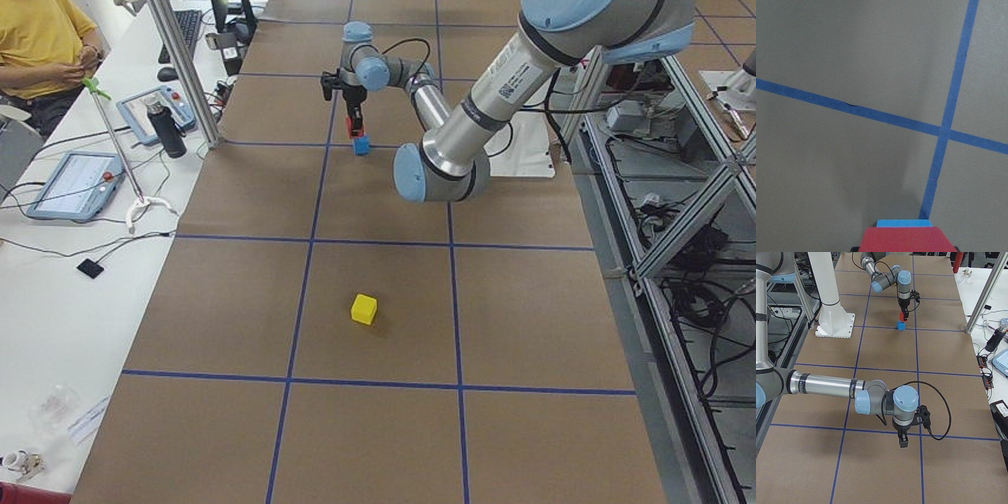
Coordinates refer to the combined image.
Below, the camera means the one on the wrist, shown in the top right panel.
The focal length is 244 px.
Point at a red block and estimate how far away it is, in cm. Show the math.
Location: (903, 239)
Edge pixels: (862, 239), (948, 239)
Apparent span = 948 − 862 = 86 px
Actual span ≈ 5.3 cm
Distance = focal length × actual span ÷ apparent span = 244 × 5.3 ÷ 86 = 15.0 cm
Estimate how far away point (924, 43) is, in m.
0.25
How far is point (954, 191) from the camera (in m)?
0.23
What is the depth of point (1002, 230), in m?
0.23
